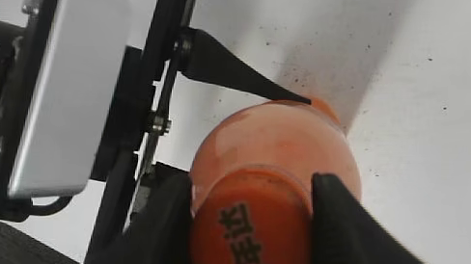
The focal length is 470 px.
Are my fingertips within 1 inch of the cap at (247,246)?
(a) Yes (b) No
a

